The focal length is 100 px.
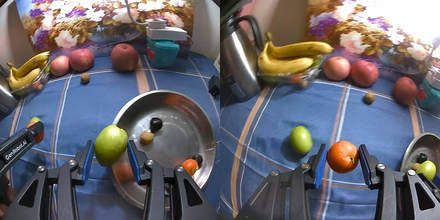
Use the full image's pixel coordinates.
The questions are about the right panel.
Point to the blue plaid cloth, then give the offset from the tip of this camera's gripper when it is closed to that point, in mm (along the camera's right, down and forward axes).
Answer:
(374,118), offset (85, -27, 92)

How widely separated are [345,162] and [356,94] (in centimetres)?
19.0

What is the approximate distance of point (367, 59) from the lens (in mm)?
273

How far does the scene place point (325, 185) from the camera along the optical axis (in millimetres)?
147

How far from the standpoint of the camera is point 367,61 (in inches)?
10.94

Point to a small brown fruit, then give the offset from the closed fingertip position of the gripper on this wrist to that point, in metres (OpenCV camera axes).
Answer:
(369, 97), offset (0.078, -0.075, 0.104)

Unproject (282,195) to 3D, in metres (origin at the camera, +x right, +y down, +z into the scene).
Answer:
(-0.039, 0.064, 0.053)

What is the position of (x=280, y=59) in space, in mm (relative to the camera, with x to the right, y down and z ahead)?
(-143, -145, 245)

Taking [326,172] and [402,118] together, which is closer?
[326,172]

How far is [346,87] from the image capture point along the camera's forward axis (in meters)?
0.267

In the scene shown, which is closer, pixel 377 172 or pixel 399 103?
pixel 377 172

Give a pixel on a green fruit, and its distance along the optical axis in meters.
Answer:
[301, 142], 0.161 meters

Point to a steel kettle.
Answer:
(236, 68)

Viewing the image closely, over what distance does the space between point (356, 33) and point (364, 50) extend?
5.6 cm

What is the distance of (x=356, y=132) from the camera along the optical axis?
0.665 feet

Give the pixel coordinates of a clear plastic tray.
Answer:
(292, 76)

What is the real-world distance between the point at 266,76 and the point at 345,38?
9.20 inches

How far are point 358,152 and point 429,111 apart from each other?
0.348 metres

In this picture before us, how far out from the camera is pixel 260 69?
0.745ft

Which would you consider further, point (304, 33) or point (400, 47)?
point (304, 33)

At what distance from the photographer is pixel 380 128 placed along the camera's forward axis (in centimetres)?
20.6

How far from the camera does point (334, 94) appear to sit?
0.253 meters

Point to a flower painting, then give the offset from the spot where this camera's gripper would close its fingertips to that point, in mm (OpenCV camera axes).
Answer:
(374,34), offset (97, -260, 85)
